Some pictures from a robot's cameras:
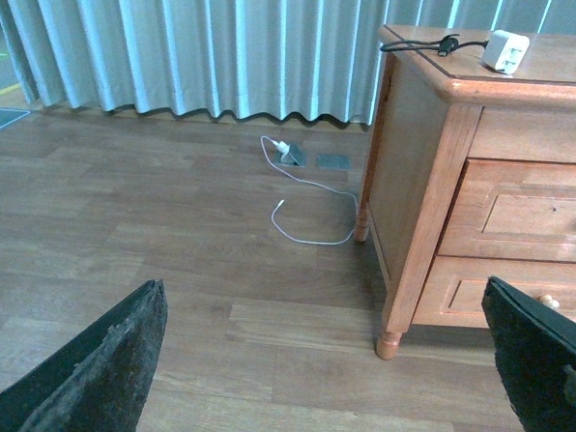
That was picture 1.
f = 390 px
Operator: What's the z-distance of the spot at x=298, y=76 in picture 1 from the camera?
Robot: about 163.8 cm
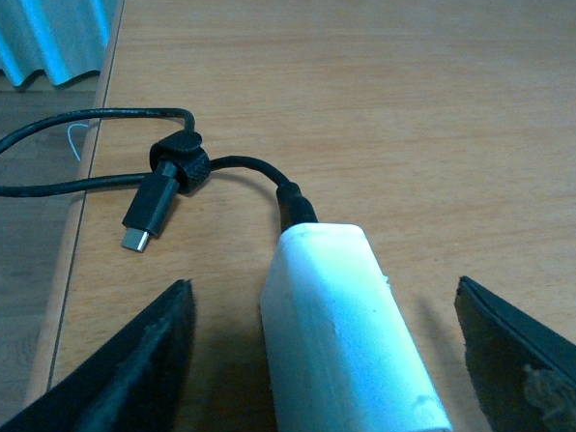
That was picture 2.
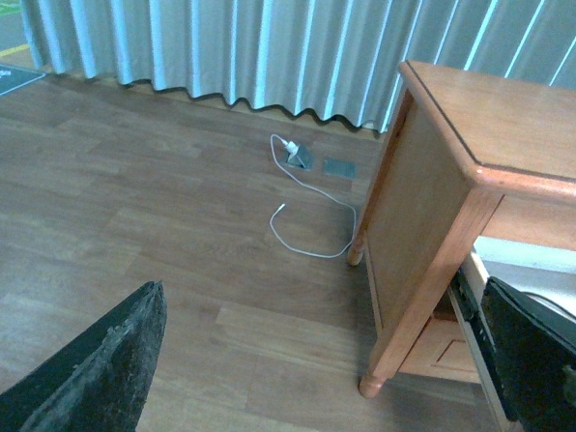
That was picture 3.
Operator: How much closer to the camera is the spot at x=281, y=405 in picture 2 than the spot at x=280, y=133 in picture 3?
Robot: 152.3 cm
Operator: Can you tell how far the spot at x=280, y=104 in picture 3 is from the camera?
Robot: about 173.1 cm
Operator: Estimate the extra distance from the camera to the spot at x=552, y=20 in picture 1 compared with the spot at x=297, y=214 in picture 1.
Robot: about 24.2 cm
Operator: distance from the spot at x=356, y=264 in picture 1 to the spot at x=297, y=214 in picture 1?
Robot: about 25.3 cm
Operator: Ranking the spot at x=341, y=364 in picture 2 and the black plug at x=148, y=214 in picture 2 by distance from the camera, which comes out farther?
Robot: the black plug at x=148, y=214 in picture 2
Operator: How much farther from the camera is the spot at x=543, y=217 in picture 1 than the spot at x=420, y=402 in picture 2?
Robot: 42.8 cm
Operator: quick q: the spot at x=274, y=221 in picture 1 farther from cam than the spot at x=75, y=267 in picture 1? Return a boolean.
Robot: true
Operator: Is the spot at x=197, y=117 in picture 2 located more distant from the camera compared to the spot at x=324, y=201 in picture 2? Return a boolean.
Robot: true
